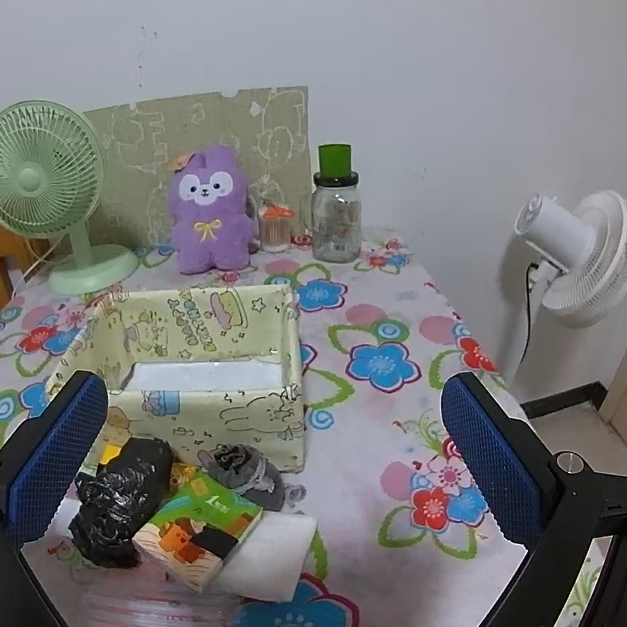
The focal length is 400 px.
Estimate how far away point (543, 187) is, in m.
0.751
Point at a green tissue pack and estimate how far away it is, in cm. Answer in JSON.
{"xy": [200, 525], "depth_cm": 20.8}
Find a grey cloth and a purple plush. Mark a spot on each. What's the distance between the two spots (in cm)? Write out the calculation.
Grey cloth: at (244, 470), depth ≈ 24.9 cm
Purple plush: at (208, 210), depth ≈ 63.8 cm
Difference across the image ≈ 23.8 cm
Depth difference = 63.8 - 24.9 = 38.9 cm
Total distance = √(difference across the image² + depth difference²) = √(23.8² + 38.9²) = 45.6 cm
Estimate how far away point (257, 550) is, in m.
0.213
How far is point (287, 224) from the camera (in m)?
0.698
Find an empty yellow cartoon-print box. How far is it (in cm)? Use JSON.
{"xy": [210, 411], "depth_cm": 26.1}
